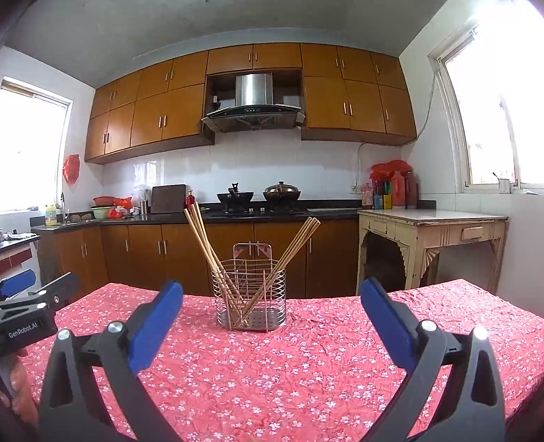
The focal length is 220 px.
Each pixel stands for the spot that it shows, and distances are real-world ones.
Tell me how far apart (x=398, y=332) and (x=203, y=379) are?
30.2 centimetres

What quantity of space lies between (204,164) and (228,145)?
12.30 inches

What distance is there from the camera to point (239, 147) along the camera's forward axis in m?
2.033

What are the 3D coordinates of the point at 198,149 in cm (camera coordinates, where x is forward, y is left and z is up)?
(204.7, 76.0, 73.7)

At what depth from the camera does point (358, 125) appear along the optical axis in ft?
5.318

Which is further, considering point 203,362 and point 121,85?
point 121,85

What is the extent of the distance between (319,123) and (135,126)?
1.744 meters

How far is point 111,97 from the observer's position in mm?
1641

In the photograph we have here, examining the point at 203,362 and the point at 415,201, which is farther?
the point at 415,201

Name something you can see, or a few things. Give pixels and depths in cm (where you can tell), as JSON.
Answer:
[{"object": "cream side table", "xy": [431, 238], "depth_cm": 71.0}, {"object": "wire utensil holder", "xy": [249, 295]}, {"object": "chopsticks", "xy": [203, 238], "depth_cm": 41.5}]

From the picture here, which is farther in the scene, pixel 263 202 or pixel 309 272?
pixel 263 202

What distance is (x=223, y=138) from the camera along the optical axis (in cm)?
203.1

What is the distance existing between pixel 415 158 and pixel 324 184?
98.6cm

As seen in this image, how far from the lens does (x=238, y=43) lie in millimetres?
1569

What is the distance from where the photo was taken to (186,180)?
207.5 cm

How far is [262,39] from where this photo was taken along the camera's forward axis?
155.7 cm

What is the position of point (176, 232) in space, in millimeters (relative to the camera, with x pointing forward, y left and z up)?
(1548, 733, -86)

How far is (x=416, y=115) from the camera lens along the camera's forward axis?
60.91 inches
